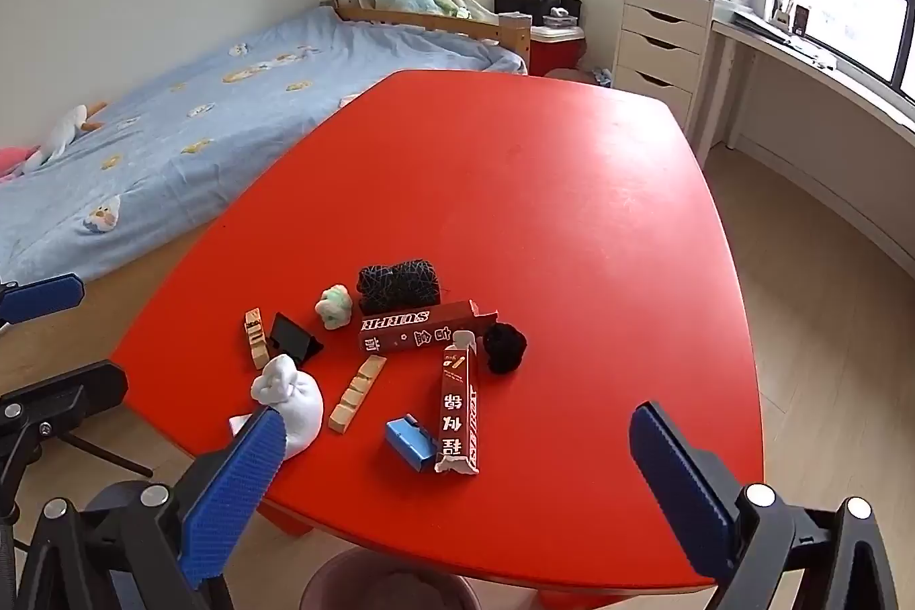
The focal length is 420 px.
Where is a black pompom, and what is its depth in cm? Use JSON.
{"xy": [505, 344], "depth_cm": 25.7}
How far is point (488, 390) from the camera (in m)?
0.25
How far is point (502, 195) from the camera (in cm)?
40.0
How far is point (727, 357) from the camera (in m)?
0.26
